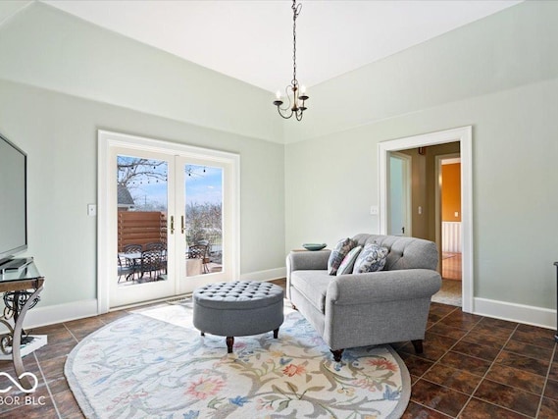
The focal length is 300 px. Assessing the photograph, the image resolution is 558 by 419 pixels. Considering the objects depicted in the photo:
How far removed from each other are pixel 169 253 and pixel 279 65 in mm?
2899

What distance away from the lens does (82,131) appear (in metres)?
3.45

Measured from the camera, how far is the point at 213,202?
189 inches

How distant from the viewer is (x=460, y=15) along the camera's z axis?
110 inches

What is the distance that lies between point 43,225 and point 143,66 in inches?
79.3

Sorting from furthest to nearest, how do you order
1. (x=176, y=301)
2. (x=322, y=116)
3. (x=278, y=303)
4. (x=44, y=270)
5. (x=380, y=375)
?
(x=322, y=116)
(x=176, y=301)
(x=44, y=270)
(x=278, y=303)
(x=380, y=375)

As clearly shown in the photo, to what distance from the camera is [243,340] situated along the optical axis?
2787mm

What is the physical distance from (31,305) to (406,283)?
9.35 ft

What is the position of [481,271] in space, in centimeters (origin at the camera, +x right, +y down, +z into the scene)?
(230, 70, 341)

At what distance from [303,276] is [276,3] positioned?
254 centimetres

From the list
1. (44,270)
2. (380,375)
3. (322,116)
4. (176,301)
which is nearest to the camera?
(380,375)

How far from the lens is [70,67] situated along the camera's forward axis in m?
3.11

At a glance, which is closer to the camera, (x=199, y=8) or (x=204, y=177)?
(x=199, y=8)

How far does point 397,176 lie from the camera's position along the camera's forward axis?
15.8 feet

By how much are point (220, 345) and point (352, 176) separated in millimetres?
3080

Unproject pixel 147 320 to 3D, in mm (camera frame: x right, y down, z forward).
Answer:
(-1426, 1202, 3314)

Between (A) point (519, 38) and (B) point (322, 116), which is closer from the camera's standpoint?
(A) point (519, 38)

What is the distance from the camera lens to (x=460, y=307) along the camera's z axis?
364cm

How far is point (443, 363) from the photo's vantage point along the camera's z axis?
2298 millimetres

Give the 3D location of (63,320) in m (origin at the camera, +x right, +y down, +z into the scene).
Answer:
(-2.31, 1.19, 3.28)

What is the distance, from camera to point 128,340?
277 cm

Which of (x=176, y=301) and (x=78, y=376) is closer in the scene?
(x=78, y=376)

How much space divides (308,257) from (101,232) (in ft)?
7.92
